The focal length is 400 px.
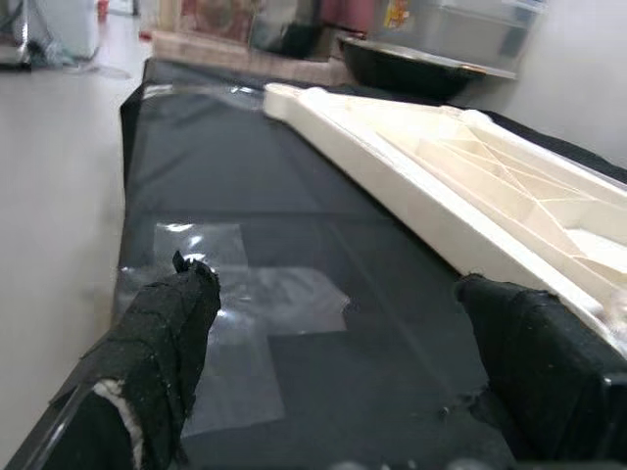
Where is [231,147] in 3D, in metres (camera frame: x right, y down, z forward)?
(-0.080, -0.081, 0.369)

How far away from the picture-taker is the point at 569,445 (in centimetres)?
6.5

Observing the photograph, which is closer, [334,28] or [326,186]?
[326,186]

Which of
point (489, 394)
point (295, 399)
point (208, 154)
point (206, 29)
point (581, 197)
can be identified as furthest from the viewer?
point (206, 29)

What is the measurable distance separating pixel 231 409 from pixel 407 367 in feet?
0.265

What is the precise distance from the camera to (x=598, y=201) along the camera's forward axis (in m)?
0.401

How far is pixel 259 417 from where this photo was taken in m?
0.143

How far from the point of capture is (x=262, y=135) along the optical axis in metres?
0.419

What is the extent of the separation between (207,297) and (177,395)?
0.024 metres

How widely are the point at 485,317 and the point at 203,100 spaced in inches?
18.13

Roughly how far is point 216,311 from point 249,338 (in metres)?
0.077

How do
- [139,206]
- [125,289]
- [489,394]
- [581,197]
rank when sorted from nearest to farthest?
[489,394]
[125,289]
[139,206]
[581,197]

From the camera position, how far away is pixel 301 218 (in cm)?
28.1

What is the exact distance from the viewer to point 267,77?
27.46 inches

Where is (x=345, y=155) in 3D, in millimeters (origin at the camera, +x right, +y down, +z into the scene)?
(26, -77, 389)

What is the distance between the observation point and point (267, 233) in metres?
0.253

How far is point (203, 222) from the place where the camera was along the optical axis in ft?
0.812

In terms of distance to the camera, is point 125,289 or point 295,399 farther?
point 125,289

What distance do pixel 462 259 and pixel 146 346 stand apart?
24.1 cm

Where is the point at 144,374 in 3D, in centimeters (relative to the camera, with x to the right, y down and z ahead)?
(-2.8, 2.3, 6.4)

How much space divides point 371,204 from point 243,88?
1.103ft

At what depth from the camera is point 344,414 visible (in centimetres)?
15.2

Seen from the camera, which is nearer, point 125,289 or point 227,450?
point 227,450
